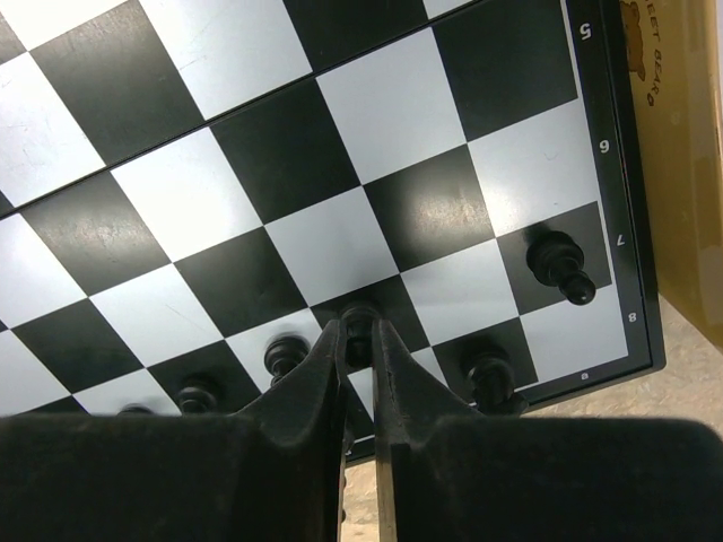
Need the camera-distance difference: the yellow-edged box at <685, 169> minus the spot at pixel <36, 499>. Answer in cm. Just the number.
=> 8.9
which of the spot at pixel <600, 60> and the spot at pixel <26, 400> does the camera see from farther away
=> spot at pixel <26, 400>
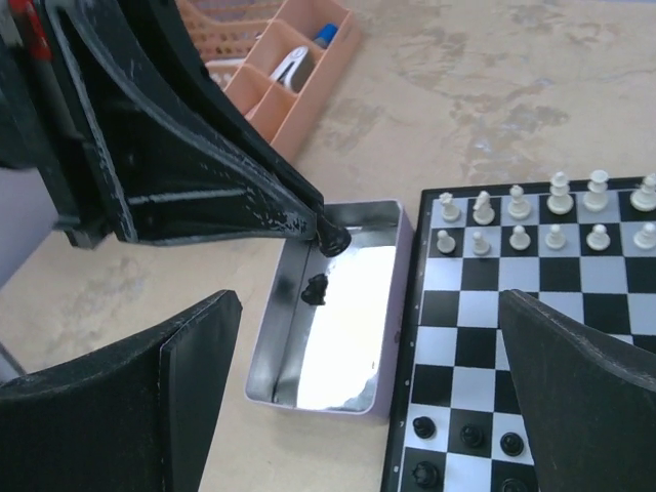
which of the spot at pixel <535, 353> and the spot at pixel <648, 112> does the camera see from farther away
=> spot at pixel <648, 112>
